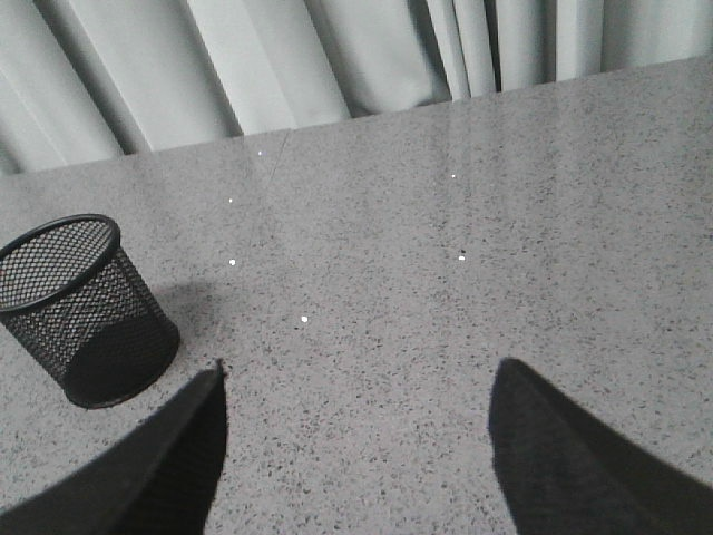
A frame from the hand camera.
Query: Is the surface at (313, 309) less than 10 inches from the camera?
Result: no
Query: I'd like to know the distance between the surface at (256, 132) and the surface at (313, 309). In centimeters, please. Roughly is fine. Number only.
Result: 33
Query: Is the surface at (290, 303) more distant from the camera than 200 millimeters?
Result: yes
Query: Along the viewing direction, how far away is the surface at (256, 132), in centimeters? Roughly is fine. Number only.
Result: 65
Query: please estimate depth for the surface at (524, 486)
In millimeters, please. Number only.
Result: 97
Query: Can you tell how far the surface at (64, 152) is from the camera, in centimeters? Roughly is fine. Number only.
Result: 67
